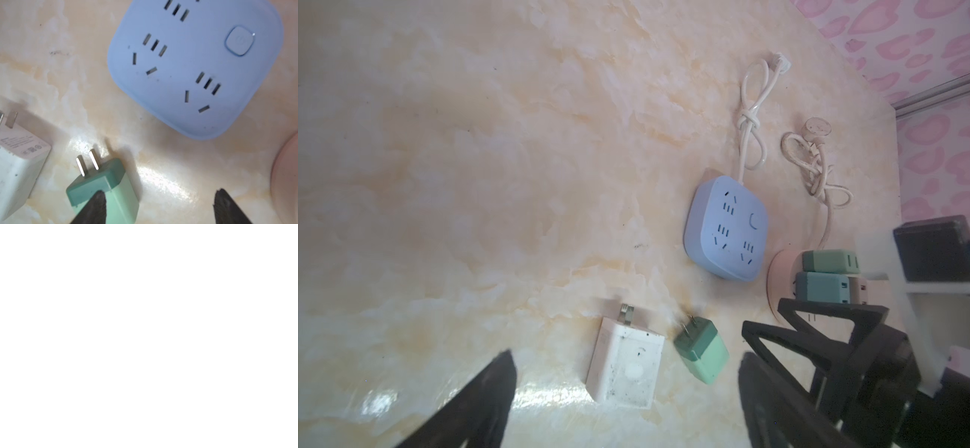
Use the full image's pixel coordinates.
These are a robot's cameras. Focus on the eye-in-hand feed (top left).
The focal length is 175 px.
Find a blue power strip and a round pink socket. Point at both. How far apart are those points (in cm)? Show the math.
Blue power strip: pixel (194, 47), depth ≈ 11.3 cm
Round pink socket: pixel (294, 174), depth ≈ 12.2 cm
Gap across the image ≈ 10.8 cm
Depth gap = 12.2 - 11.3 = 0.9 cm
Distance = √(gap across the image² + depth gap²) = √(10.8² + 0.9²) = 10.8 cm
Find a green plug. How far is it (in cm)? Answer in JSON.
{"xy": [120, 207], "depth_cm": 12.7}
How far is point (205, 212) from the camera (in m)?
0.15
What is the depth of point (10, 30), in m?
0.15
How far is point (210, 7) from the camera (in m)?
0.11
